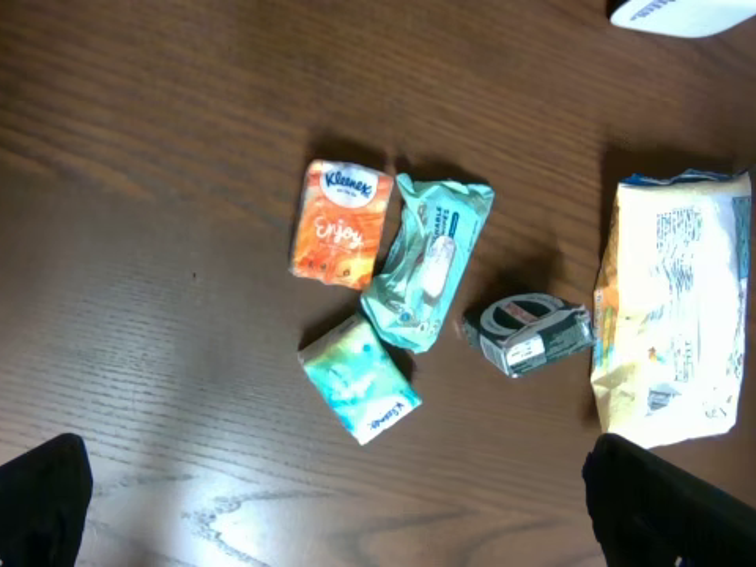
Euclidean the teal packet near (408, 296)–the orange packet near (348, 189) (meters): 0.078
